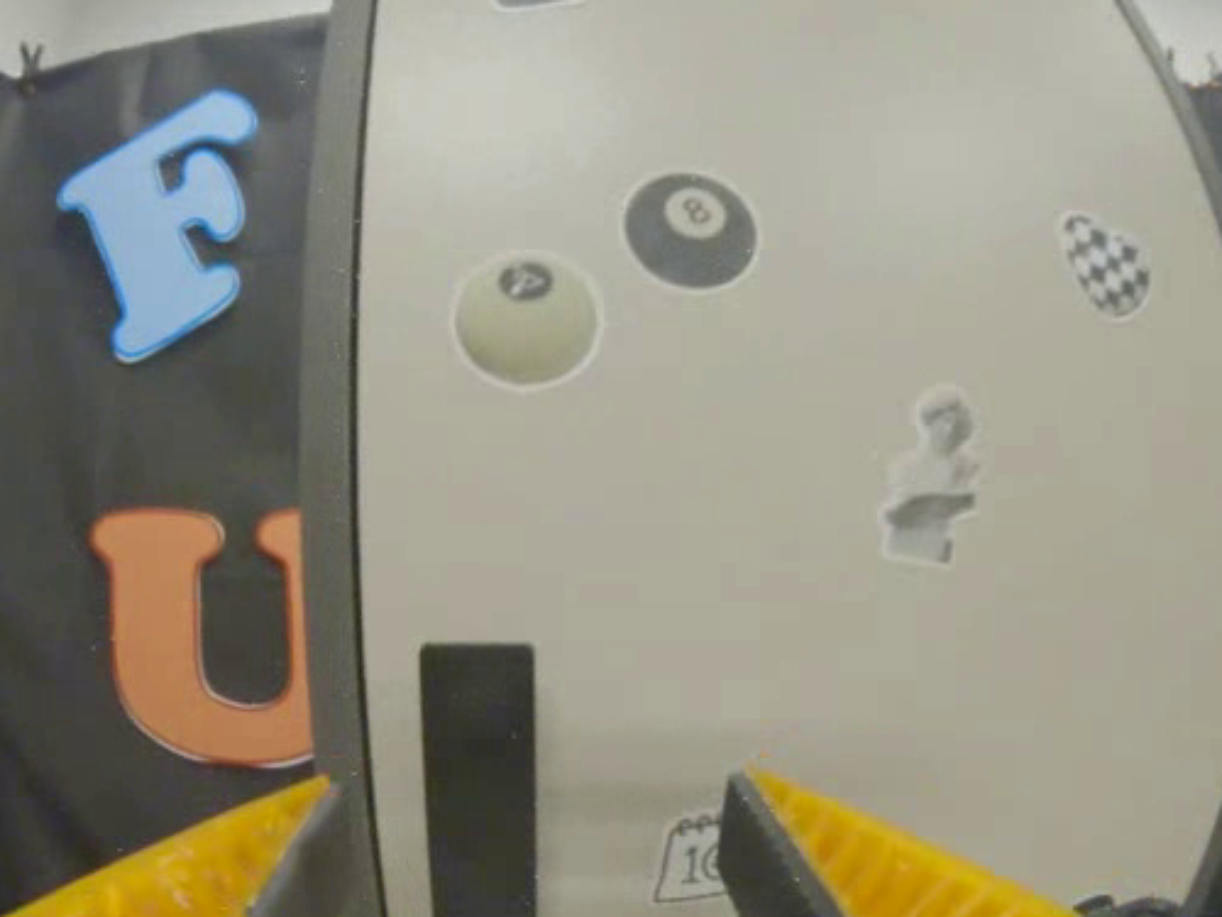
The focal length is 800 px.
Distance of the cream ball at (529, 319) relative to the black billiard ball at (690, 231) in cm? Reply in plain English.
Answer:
Estimated: 6.2 cm.
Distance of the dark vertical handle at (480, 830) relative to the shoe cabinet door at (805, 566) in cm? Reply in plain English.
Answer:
Estimated: 13.8 cm.
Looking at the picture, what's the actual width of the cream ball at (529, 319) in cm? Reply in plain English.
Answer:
About 4.6 cm, judging by the image.
